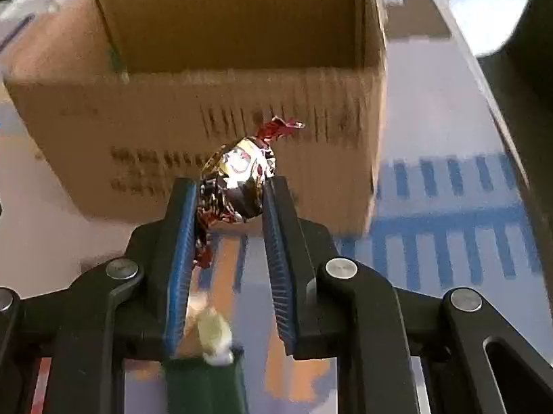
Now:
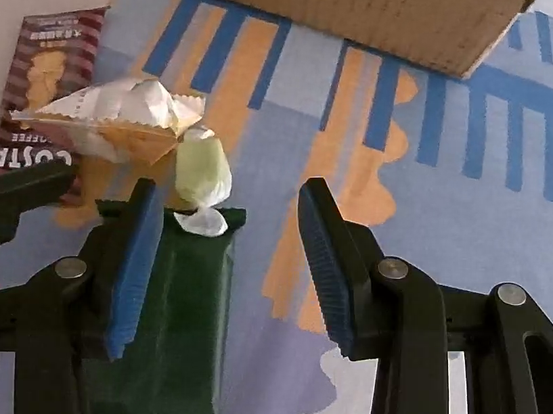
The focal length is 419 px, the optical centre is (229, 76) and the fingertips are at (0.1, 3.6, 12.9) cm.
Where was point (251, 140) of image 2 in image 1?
[239, 308]
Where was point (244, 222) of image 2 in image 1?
[243, 351]
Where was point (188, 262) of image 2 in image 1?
[217, 384]
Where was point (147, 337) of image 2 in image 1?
out of view
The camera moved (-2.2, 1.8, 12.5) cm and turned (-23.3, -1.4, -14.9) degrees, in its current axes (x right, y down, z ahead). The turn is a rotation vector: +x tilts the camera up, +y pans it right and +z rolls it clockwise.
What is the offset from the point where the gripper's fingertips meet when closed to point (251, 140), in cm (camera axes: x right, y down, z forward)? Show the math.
Match in image 1: (239, 308)
Lens distortion: too large to triangulate
Estimated depth ≈ 16.3 cm
Right of the camera = (x - centre x) · depth / focal length = (251 - 229) · 16.3 / 419 = 0.9 cm
Down from the camera = (y - centre y) · depth / focal length = (140 - 76) · 16.3 / 419 = 2.5 cm
Offset = (right, down, depth) - fingertips = (0.9, 2.5, 16.3) - (0.1, 3.6, 12.9) = (0.8, -1.1, 3.4) cm
Between the fingers? no
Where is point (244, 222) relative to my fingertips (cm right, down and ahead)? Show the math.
Match in image 1: (243, 351)
Lens distortion: too large to triangulate
Estimated depth ≈ 13.7 cm
Right of the camera ≈ 0.5 cm
Down from the camera ≈ 5.0 cm
Offset = (right, down, depth) - fingertips = (0.5, 5.0, 13.7) - (0.1, 3.6, 12.9) = (0.4, 1.4, 0.8) cm
Between the fingers? maybe
